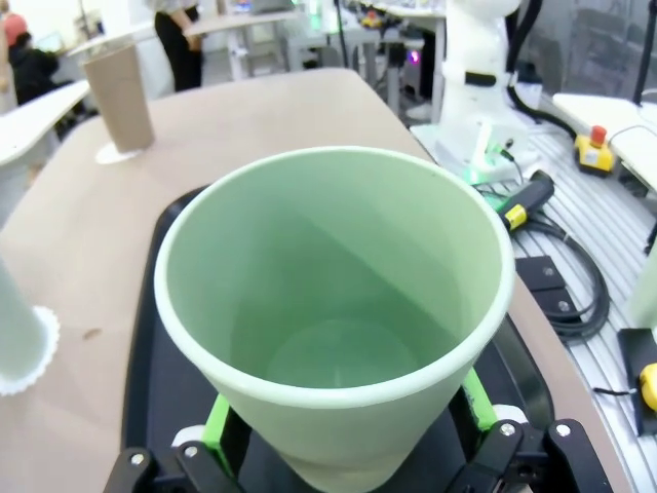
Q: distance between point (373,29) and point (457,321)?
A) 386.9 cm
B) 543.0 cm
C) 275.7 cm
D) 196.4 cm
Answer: D
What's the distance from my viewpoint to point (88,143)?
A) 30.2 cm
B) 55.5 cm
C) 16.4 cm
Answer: B
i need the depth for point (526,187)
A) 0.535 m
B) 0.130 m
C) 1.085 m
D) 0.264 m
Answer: A
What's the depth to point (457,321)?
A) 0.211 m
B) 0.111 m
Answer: B
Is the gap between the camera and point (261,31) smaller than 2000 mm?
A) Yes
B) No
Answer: B
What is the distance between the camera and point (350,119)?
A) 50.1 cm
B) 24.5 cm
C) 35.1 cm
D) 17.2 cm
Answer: A
